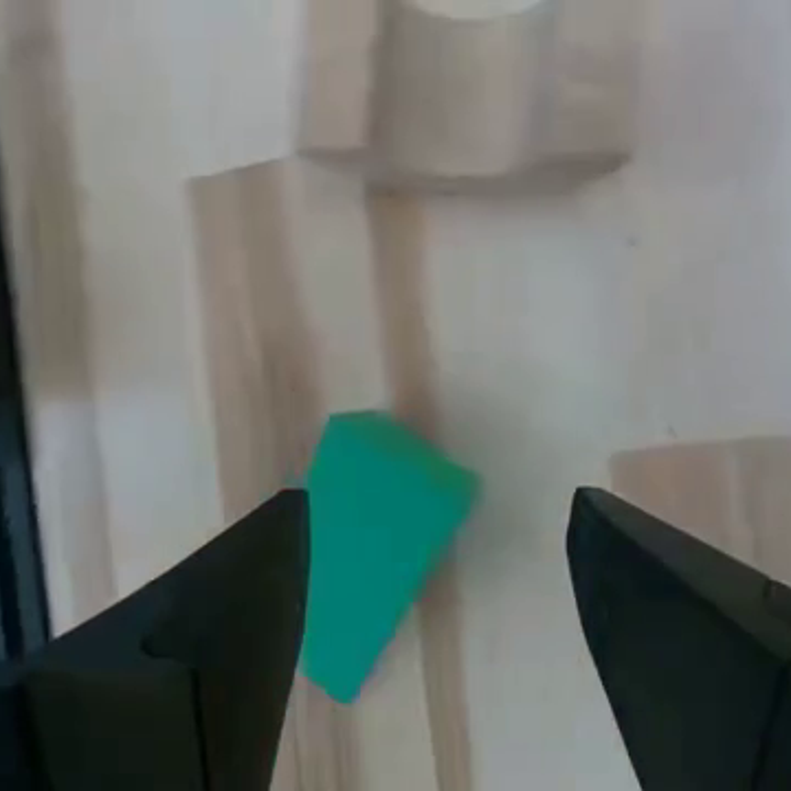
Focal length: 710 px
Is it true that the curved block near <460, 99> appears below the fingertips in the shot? No.
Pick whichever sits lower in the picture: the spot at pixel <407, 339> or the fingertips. The fingertips.
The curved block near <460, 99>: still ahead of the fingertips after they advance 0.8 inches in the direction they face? Yes.
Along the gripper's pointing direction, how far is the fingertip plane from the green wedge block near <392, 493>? About 1.8 centimeters.
